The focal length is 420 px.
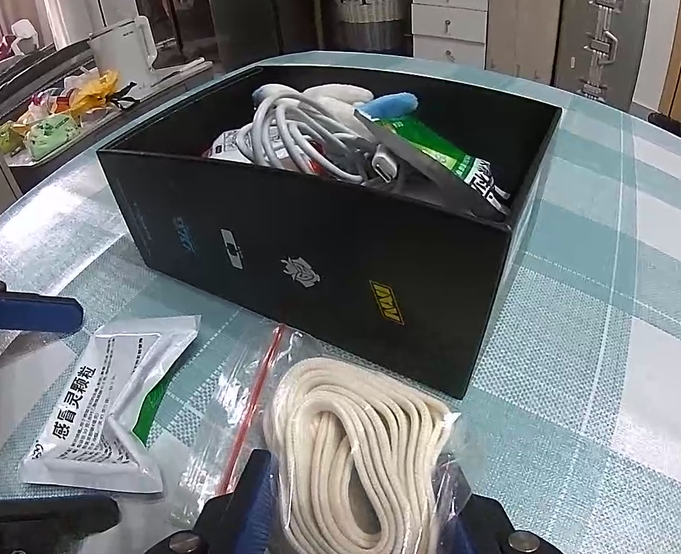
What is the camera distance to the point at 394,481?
0.311ft

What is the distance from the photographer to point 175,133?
0.196 metres

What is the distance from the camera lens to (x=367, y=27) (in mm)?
1753

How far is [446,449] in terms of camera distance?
0.349 ft

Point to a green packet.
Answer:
[442,151]

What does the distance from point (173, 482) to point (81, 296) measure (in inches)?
5.27

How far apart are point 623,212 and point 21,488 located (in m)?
0.364

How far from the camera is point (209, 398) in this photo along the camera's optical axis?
14.7 centimetres

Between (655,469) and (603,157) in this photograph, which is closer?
(655,469)

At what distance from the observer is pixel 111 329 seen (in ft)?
0.561

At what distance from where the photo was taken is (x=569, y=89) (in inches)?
56.44

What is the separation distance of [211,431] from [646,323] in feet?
0.649

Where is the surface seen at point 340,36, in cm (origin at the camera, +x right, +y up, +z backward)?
(-0.9, 126.9, -190.5)

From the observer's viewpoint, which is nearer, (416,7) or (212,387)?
(212,387)

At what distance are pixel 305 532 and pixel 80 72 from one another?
2022 mm

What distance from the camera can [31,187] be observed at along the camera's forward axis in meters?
0.745

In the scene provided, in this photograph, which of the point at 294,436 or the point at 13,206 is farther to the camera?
the point at 13,206

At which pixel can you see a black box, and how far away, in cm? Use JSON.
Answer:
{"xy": [334, 273], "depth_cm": 13.3}

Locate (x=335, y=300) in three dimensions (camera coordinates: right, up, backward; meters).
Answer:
(-0.002, -0.008, -0.141)
